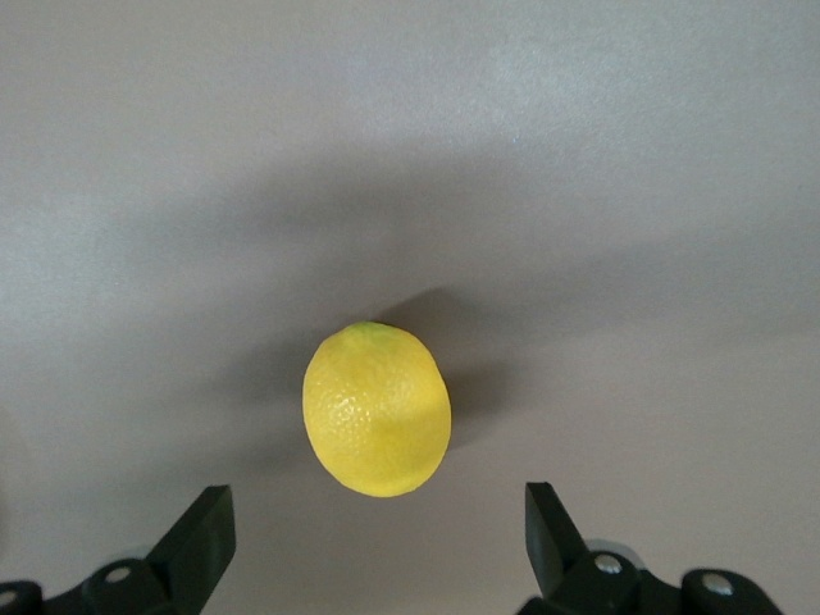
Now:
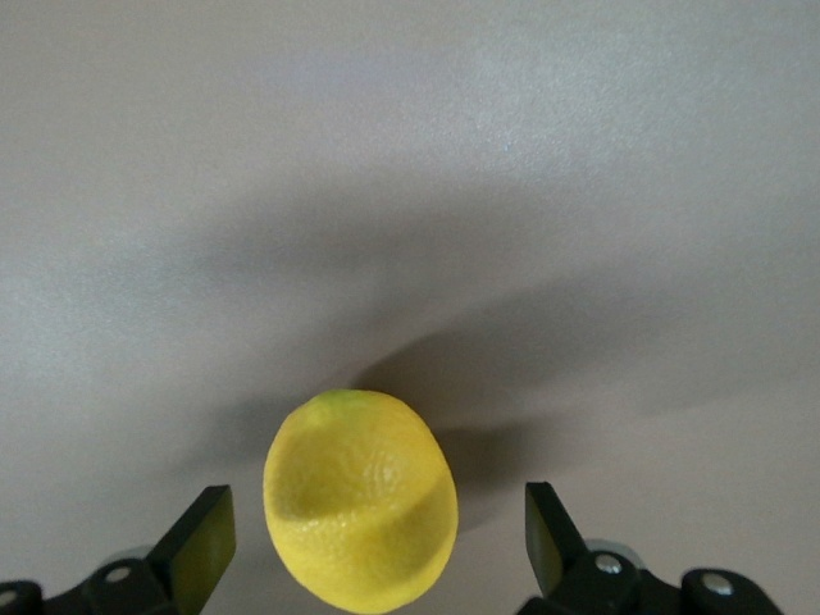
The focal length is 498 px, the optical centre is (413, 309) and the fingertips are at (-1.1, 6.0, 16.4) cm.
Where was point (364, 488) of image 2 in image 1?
[385, 395]
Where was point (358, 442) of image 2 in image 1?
[382, 361]
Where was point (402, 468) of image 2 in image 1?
[415, 383]
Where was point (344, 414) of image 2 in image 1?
[372, 339]
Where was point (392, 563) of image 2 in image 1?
[403, 452]
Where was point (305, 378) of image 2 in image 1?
[333, 314]
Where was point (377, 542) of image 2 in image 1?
[393, 434]
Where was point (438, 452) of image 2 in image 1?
[439, 377]
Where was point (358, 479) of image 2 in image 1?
[381, 388]
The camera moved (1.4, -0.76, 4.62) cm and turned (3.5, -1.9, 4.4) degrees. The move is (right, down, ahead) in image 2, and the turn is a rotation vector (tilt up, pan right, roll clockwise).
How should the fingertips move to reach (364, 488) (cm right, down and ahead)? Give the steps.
In image 1: (385, 395)
Lens distortion: small
Corrected for the turn = (385, 395) rotated by (-3.5, 1.9, -4.4) degrees = (409, 428)
Parallax in y = 428 - 488 = -60 px
Pixels from centre = 428 - 309 = 119 px
Depth = (focal length × move down - pixels from centre × move ahead) / parallax = (498 × (-0.76) - 119 × 4.62) / (-60) = (-378.48 - 549.78) / (-60) = -928.26 / (-60) = 15.5 cm
Right of the camera = (x - centre x) × depth / focal length = (364 - 413) × 15.5 / 498 = -1.5 cm
Down from the camera = (y - centre y) × depth / focal length = (488 - 309) × 15.5 / 498 = 5.6 cm
From the fingertips = (right, down, depth) - fingertips = (-1.5, 5.6, 15.5) - (-1.1, 6.0, 16.4) = (-0.4, -0.4, -0.9) cm
If I closed now, would that point be between the fingertips? yes
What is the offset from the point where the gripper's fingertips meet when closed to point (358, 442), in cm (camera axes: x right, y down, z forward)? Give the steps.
In image 1: (382, 361)
Lens distortion: small
Corrected for the turn = (382, 361) rotated by (-3.5, 1.9, -4.4) degrees = (404, 393)
Parallax in y = 393 - 442 = -49 px
Pixels from centre = 393 - 309 = 84 px
Depth = (focal length × move down - pixels from centre × move ahead) / parallax = (498 × (-0.76) - 84 × 4.62) / (-49) = (-378.48 - 388.08) / (-49) = -766.56 / (-49) = 15.6 cm
Right of the camera = (x - centre x) × depth / focal length = (358 - 413) × 15.6 / 498 = -1.7 cm
Down from the camera = (y - centre y) × depth / focal length = (442 - 309) × 15.6 / 498 = 4.2 cm
From the fingertips = (right, down, depth) - fingertips = (-1.7, 4.2, 15.6) - (-1.1, 6.0, 16.4) = (-0.6, -1.8, -0.8) cm
If I closed now, would that point be between the fingertips? no
